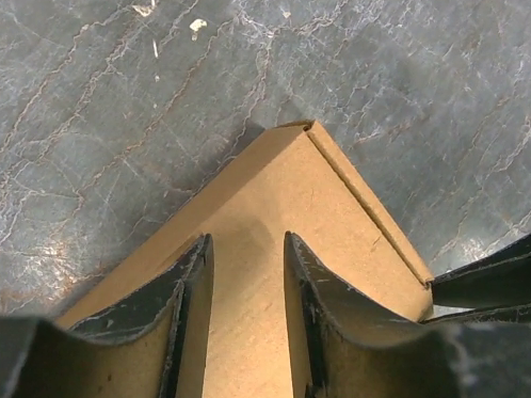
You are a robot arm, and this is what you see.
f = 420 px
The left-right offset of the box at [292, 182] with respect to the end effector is 1.8 cm right.
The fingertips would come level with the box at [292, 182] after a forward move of 2.5 cm.
